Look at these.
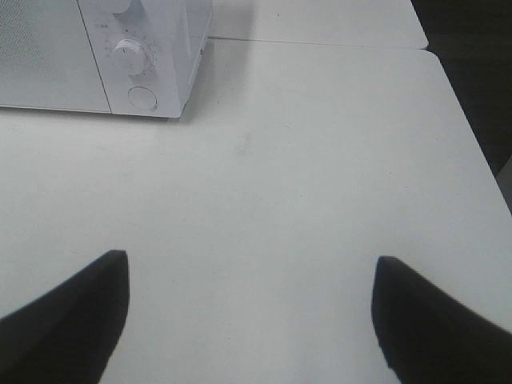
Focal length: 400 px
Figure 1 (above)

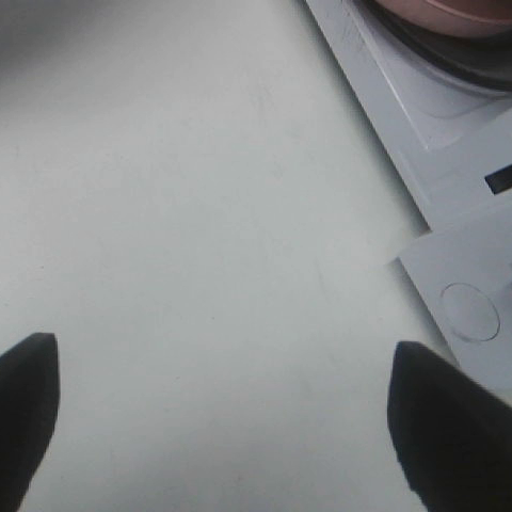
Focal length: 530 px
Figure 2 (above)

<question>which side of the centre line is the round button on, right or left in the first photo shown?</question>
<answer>left</answer>
